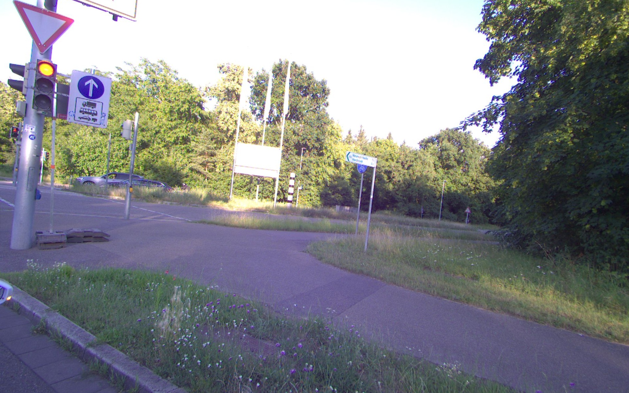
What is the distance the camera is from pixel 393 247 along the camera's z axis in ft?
30.2

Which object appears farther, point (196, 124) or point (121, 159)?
point (196, 124)

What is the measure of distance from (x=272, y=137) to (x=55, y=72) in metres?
41.0

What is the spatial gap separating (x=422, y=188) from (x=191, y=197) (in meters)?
51.8

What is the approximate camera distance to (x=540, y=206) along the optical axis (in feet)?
33.3

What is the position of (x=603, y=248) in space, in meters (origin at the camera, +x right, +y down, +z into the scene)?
(7.28, 1.04, 8.18)

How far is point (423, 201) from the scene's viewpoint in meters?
64.5

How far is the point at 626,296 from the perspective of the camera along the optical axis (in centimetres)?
698

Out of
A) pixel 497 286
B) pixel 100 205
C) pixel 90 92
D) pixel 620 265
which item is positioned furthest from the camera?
pixel 100 205

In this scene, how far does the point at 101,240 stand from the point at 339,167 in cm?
5486

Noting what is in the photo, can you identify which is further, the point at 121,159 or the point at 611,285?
the point at 121,159

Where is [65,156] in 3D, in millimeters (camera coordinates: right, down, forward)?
(-28737, -5460, 37139)

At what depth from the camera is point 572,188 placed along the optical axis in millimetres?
8467

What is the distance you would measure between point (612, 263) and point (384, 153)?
225ft

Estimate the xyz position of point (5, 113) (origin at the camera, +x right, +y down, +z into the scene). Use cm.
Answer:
(-4640, -1313, 4823)

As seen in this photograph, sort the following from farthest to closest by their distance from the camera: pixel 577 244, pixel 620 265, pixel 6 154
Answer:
1. pixel 6 154
2. pixel 577 244
3. pixel 620 265

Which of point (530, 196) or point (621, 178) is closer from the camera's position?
point (621, 178)

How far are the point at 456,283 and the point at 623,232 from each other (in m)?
4.45

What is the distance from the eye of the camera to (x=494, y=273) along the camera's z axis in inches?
315

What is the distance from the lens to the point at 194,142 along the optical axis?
159 ft

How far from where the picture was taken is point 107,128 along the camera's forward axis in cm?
613

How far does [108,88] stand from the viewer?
596 cm

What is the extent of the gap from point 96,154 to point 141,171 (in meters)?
4.92
